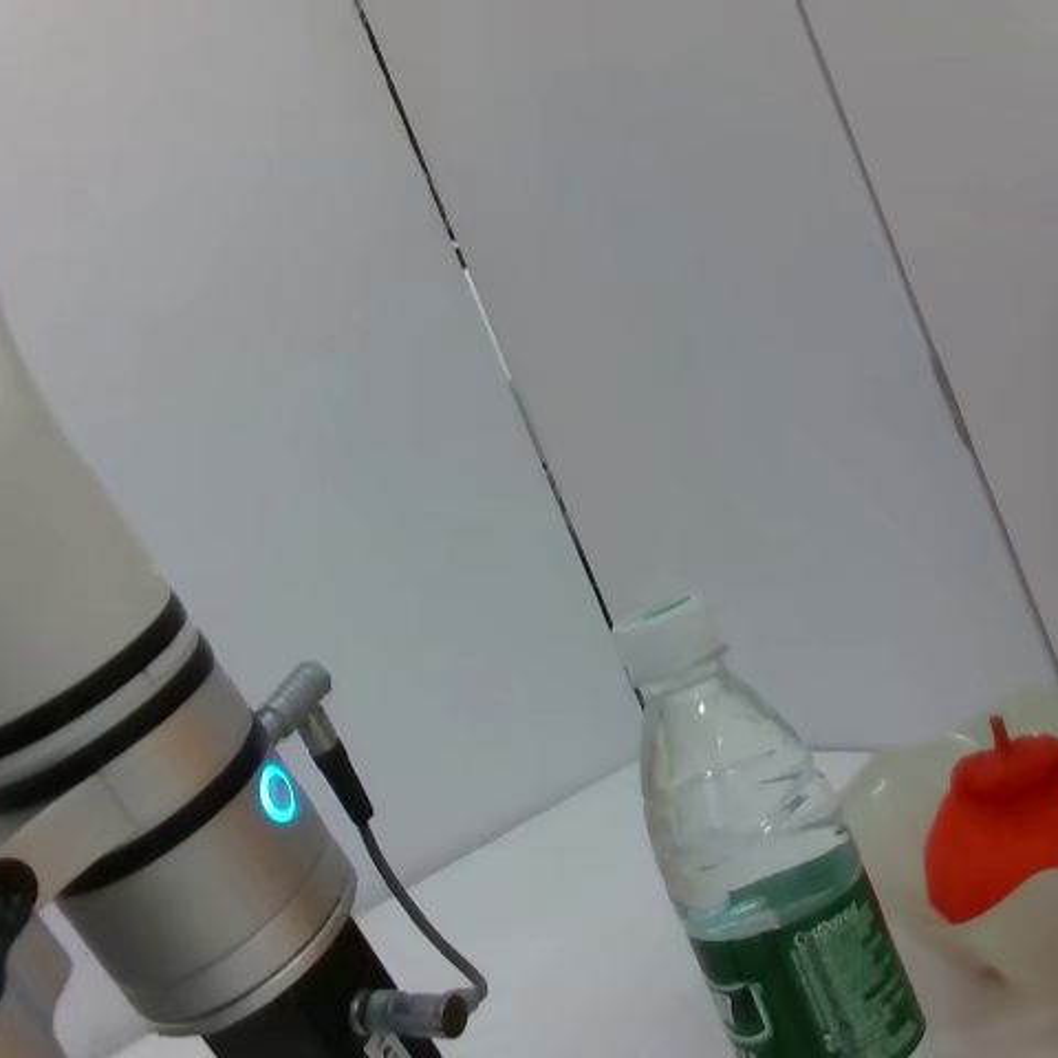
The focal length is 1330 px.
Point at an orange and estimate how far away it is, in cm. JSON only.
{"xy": [1001, 827], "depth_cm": 48.3}
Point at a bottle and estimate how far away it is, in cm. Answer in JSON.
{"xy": [759, 871], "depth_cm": 39.6}
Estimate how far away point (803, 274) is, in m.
0.70
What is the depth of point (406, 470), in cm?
95.9
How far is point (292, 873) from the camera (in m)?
0.36
